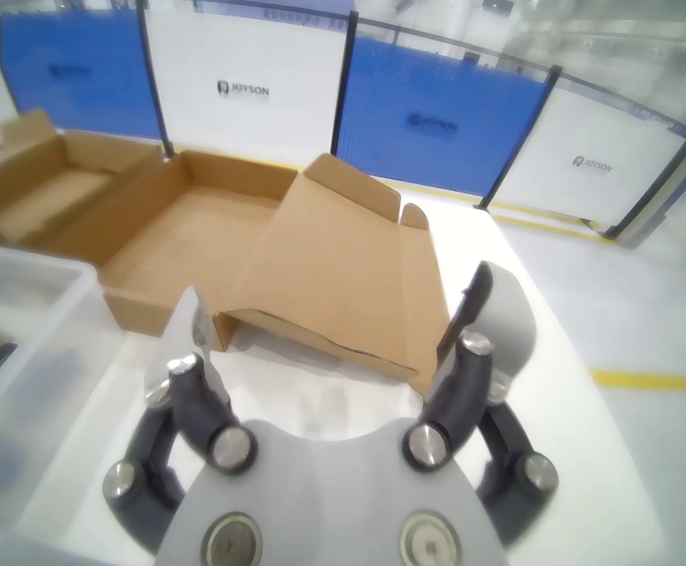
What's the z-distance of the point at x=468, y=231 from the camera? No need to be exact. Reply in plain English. From the lens, the point at x=468, y=231 is about 53 cm away.
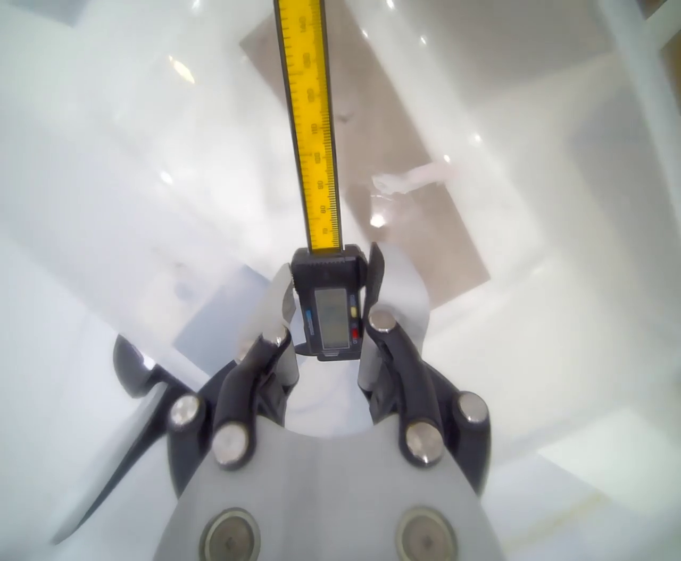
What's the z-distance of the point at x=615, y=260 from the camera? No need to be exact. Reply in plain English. From the lens, the point at x=615, y=260 is about 18 cm away.
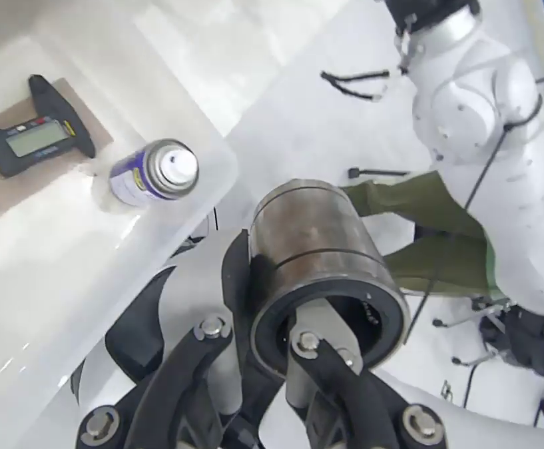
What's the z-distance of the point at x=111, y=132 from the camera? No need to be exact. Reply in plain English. From the lens, the point at x=111, y=132 is about 30 cm away.
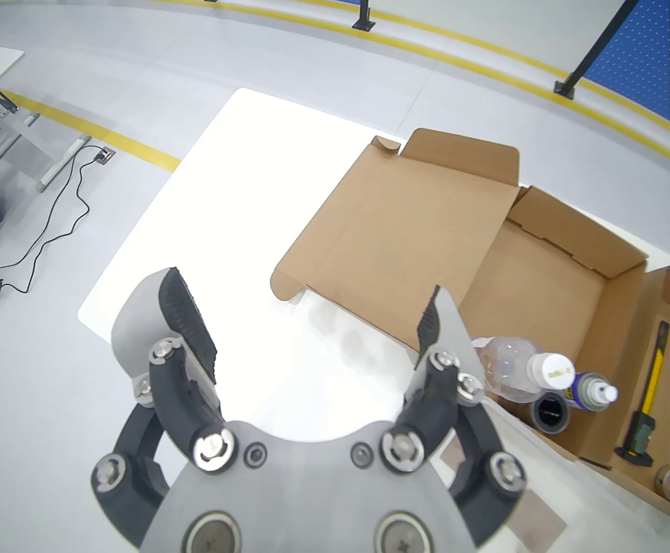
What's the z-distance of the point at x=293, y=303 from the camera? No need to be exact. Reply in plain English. From the lens, the point at x=293, y=303 is about 42 cm away.
